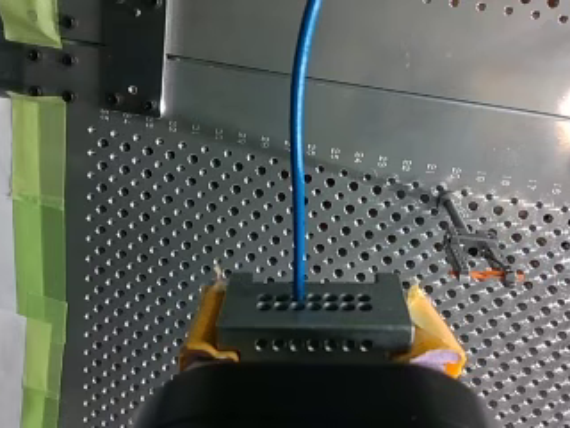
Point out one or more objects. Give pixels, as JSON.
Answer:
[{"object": "connector", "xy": [316, 309]}, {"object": "blue cable", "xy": [300, 170]}]

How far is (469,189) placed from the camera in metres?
0.43

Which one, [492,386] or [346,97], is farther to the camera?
[492,386]

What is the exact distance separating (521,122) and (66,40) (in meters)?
0.37

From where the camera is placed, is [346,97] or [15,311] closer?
[346,97]

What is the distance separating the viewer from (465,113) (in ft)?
1.37

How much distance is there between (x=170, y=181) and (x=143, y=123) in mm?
53

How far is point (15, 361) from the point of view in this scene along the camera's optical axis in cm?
55.4

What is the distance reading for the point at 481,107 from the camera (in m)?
0.42

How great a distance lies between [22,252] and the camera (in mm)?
517

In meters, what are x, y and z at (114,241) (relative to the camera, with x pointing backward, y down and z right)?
(-0.498, 0.025, -0.155)

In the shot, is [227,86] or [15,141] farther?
[15,141]

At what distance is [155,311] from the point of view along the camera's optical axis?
0.51 meters

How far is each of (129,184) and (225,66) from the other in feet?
0.44

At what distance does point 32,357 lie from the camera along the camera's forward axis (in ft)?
1.80

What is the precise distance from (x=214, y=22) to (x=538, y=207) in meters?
0.30

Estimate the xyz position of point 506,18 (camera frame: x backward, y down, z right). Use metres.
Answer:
(-0.396, -0.144, 0.164)

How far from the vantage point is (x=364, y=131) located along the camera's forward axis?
0.43 metres
